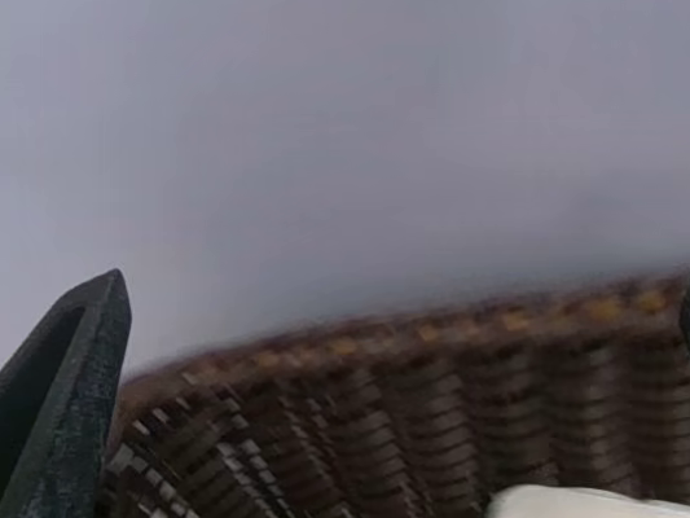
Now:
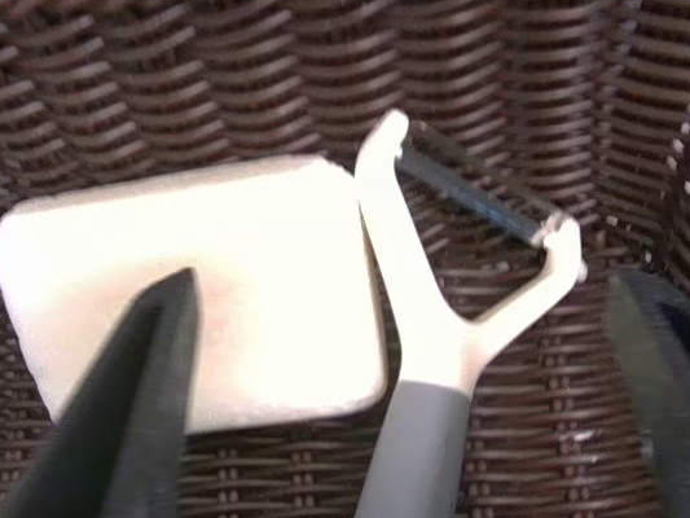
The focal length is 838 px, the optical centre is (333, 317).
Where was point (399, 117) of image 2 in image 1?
out of view
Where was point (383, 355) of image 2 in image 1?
out of view
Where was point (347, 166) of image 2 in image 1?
out of view
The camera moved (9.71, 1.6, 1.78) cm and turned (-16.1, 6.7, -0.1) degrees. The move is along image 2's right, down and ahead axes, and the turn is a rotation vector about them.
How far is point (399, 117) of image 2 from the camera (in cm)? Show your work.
Same point in image 1: out of view, so can't triangulate
Estimated depth ≈ 19.7 cm
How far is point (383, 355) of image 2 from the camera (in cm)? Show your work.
Same point in image 1: out of view, so can't triangulate
Estimated depth ≈ 20.2 cm
